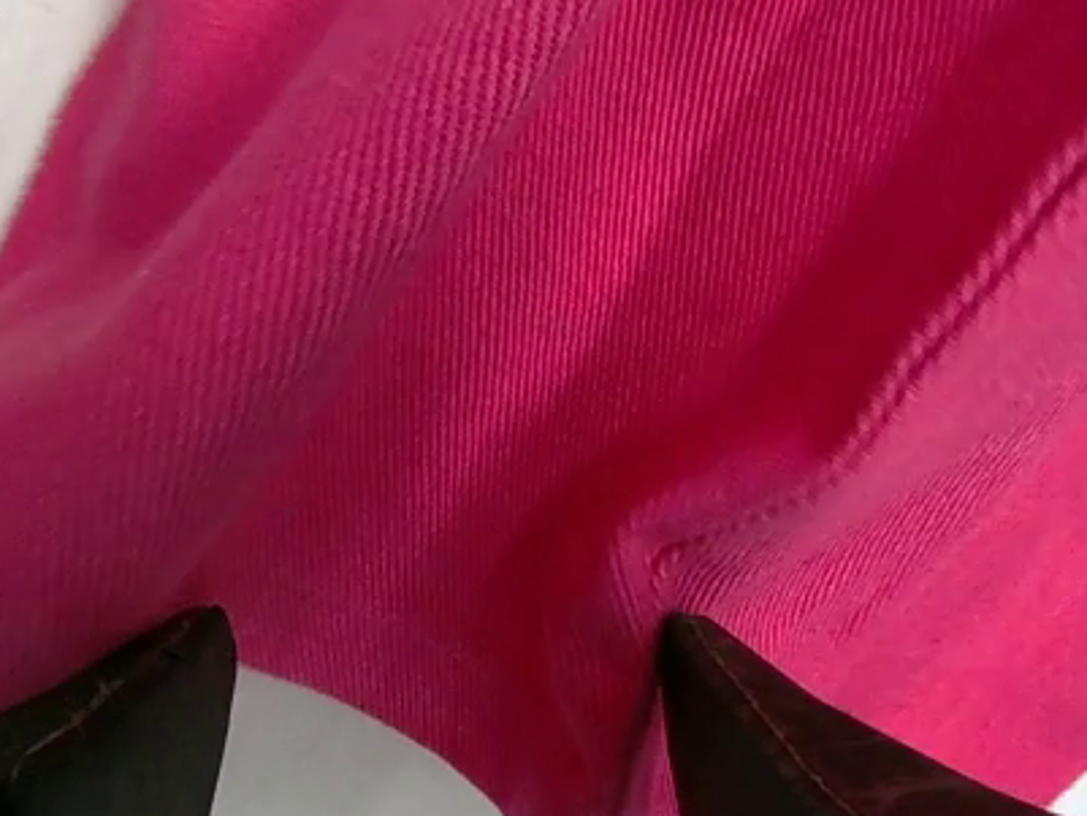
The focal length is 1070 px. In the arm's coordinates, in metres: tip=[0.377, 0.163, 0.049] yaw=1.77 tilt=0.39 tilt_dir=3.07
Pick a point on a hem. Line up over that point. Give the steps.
Hem: at (904, 386)
Spot straight below the gripper: (437, 594)
Gap right in the image ≈ 0.058 m
Gap up in the image ≈ 0.037 m
Image right, in the arm's axes = (cos(yaw), sin(yaw)) = (cos(1.77), sin(1.77)) = (-0.198, 0.980)
Image up, in the arm's axes = (-sin(yaw), cos(yaw)) = (-0.980, -0.198)
Move = gap right * image right + gap up * image up = 0.058 * (-0.198, 0.980) + 0.037 * (-0.980, -0.198) = (-0.048, 0.050) m
Goal = tip + move = (0.377, 0.163) + (-0.048, 0.050) = (0.329, 0.213) m
Length of the move = sqrt((-0.048)^2 + 0.050^2) = 0.069 m
Already lined up (within 0.02 m)? 0.069 >= 0.02, so no
